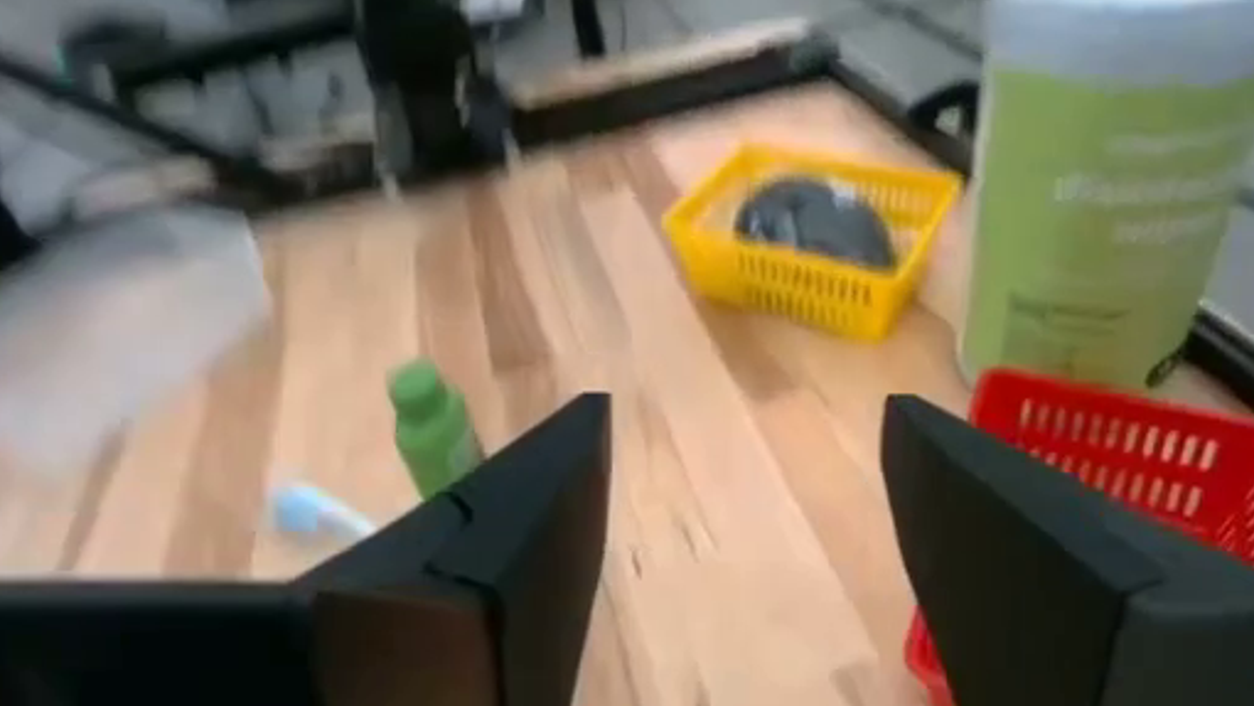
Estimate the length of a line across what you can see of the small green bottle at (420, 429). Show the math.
Actual span ≈ 3.2 cm
Opposite edges: (396, 442), (466, 407)
Span in pixels = √((466 − 396)² + (442 − 407)²) = 78 px
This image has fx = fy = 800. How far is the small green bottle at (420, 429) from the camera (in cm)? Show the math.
Depth = focal length × actual span / span in pixels = 800 × 3.2 / 78 = 32.8 cm
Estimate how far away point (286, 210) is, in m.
0.683
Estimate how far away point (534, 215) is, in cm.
62.8
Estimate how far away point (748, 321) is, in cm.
49.3
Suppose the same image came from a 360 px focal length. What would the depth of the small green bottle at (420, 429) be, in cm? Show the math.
Depth = focal length × actual span / span in pixels = 360 × 3.2 / 78 = 14.8 cm
